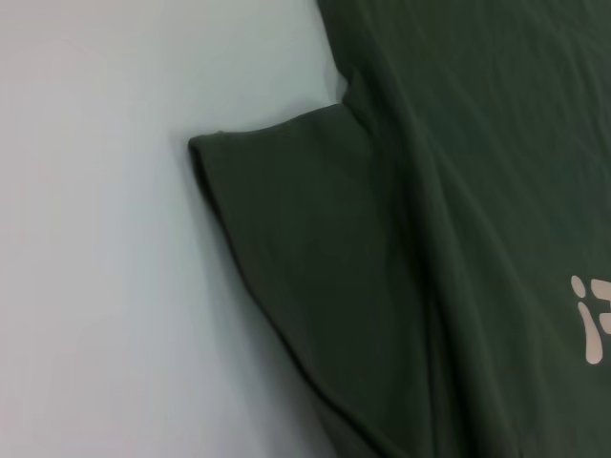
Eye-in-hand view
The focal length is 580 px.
Input: At what distance from the camera does the shirt at column 401, row 248 appear?
Output: 24.7 centimetres
Input: Need the closer of the point at column 592, row 437 and the point at column 72, row 267 to the camera.
Output: The point at column 72, row 267
Input: What's the depth to the point at column 310, row 234?
Output: 22.3 centimetres
